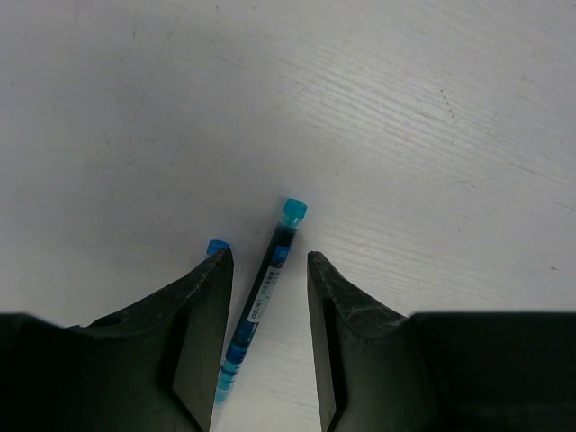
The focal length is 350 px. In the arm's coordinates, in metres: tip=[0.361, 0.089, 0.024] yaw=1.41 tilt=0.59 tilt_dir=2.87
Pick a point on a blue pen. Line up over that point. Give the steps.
Blue pen: at (294, 209)
Going straight down, the gripper lands at: (268, 253)
Error right in the image ≈ 0.012 m
Error up in the image ≈ 0.020 m
Image right, in the arm's axes = (cos(yaw), sin(yaw)) = (cos(1.41), sin(1.41)) = (0.160, 0.987)
Image up, in the arm's axes = (-sin(yaw), cos(yaw)) = (-0.987, 0.160)
Move = error right · image right + error up · image up = 0.012 · (0.160, 0.987) + 0.020 · (-0.987, 0.160) = (-0.018, 0.015) m
Target = tip + move = (0.361, 0.089) + (-0.018, 0.015) = (0.343, 0.104) m
Distance to move = √((-0.018)² + 0.015²) = 0.023 m
Lined up before the move (within 0.02 m)? 0.023 ≥ 0.02, so no
